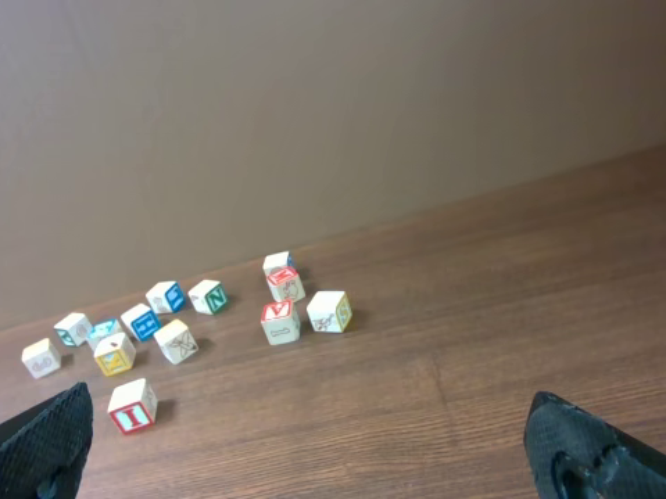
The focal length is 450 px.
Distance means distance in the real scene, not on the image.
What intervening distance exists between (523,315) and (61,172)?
22.55 inches

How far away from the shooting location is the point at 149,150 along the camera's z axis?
0.570 metres

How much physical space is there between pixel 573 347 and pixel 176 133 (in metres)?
0.490

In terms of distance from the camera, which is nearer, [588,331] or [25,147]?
[588,331]

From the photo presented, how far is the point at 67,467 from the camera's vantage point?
0.273ft

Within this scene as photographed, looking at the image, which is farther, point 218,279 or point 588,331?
point 218,279

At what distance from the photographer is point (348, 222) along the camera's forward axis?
0.638 meters

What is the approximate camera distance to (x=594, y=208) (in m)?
0.517

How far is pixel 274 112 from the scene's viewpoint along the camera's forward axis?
22.16 inches

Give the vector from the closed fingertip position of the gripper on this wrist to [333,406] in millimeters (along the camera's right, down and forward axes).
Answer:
(6, 89, 259)

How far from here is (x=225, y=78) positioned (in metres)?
0.539

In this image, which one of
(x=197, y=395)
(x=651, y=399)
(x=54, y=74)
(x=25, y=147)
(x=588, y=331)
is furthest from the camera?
(x=25, y=147)

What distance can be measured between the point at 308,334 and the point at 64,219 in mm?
401

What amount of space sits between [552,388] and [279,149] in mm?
414

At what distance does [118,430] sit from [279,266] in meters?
0.238

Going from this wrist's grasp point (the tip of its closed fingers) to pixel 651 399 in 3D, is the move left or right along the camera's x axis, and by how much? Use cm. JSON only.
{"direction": "right", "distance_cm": 20.4}

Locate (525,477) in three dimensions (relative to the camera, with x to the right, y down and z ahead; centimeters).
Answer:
(11.1, 13.3, 26.6)

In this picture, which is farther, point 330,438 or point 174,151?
point 174,151

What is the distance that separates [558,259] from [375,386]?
0.746ft

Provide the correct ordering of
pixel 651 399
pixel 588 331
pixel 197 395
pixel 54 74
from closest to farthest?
1. pixel 651 399
2. pixel 588 331
3. pixel 197 395
4. pixel 54 74

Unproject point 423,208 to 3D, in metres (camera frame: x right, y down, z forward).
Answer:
(0.126, -0.057, 0.637)

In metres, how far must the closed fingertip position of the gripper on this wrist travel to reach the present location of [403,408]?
0.260

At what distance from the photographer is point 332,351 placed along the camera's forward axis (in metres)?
0.414

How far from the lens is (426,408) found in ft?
1.081

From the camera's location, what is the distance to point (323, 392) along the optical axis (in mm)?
369

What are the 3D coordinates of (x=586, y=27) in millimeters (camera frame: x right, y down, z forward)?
(302, -266, 549)

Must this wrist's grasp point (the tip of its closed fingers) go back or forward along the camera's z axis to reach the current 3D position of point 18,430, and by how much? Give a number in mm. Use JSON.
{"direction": "back", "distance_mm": 25}
